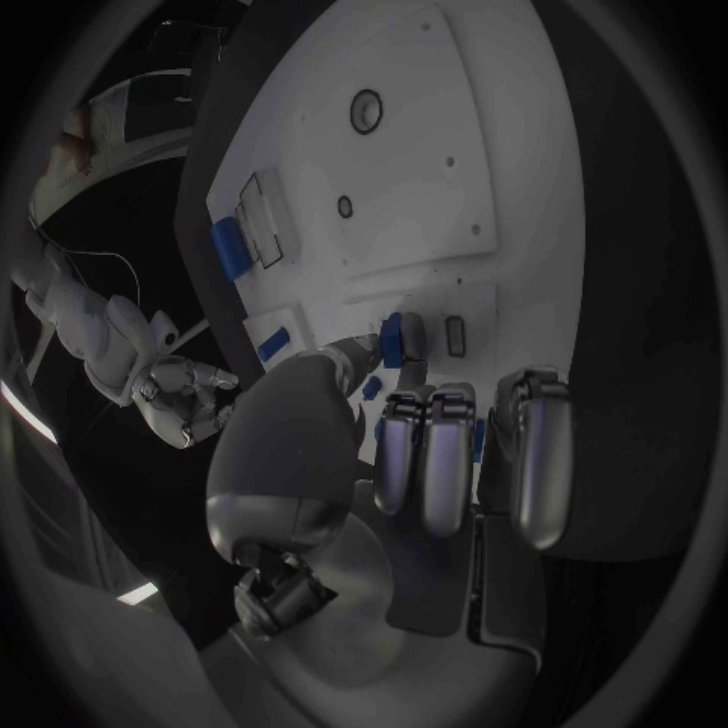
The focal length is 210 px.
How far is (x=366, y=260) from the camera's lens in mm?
129

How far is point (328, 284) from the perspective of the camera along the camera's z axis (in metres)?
0.168

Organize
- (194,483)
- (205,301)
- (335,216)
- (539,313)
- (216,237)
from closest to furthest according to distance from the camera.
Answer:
(539,313), (335,216), (216,237), (205,301), (194,483)

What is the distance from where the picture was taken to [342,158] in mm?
102

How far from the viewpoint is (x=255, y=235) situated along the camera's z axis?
16.8 centimetres

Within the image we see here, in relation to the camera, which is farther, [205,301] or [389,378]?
[205,301]

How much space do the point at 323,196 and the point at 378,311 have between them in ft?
0.250

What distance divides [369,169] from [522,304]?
106mm

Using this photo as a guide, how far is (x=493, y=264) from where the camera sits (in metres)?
0.094

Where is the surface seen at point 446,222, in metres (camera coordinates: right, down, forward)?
(0.041, -0.059, 0.091)

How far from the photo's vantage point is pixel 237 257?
19.6 cm

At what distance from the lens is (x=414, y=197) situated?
0.094 m

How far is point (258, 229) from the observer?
6.26 inches

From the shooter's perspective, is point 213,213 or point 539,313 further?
point 213,213

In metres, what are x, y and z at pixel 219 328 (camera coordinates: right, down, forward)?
(-0.380, -0.077, 0.450)

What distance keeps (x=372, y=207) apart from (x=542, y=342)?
0.119 metres

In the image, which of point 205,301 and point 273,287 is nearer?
point 273,287

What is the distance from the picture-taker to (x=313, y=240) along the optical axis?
154mm

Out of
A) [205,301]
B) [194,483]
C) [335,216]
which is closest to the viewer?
[335,216]

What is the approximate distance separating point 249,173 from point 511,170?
22.2 centimetres

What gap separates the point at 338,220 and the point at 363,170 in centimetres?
3.3

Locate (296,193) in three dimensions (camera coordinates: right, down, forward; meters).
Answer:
(-0.057, -0.112, 0.140)

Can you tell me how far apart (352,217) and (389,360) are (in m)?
0.078
